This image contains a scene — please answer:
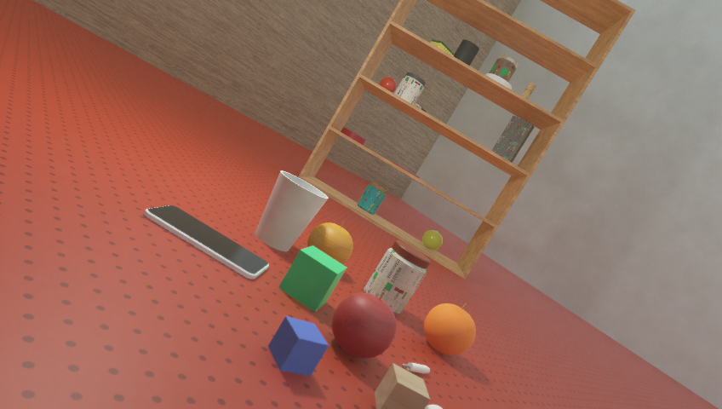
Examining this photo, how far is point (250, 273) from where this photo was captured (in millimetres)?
555

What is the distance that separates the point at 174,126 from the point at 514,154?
1193 millimetres

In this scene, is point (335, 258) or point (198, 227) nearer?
point (198, 227)

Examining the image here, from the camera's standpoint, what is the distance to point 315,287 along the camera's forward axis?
57.6 cm

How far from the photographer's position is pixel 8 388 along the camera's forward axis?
0.241 meters

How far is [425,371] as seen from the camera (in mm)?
579

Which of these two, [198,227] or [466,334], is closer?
[198,227]

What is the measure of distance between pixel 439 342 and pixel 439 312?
0.147 ft

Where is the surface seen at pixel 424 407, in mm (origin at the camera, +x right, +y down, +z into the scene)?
(60, 192, 430)

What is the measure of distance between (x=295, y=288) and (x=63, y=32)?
1890 mm

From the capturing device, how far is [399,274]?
0.734 meters

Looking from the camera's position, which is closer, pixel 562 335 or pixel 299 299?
pixel 299 299

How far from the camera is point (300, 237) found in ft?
2.916

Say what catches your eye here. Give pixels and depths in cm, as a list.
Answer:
- cup (289,211): 71.3 cm
- block (401,390): 42.7 cm
- jar (398,275): 73.5 cm
- plug (416,368): 56.8 cm

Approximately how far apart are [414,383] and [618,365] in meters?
1.724

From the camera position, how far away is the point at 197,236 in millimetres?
570

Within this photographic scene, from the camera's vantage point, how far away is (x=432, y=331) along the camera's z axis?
68.6 cm

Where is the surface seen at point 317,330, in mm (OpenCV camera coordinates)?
(-42, 121, 438)
